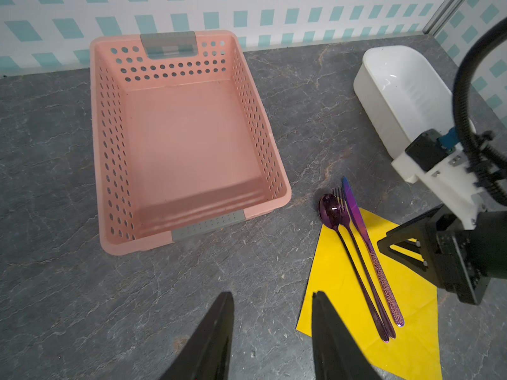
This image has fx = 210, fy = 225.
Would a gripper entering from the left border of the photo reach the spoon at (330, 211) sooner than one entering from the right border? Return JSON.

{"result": "no"}

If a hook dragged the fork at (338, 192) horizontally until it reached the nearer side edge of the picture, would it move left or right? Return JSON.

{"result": "right"}

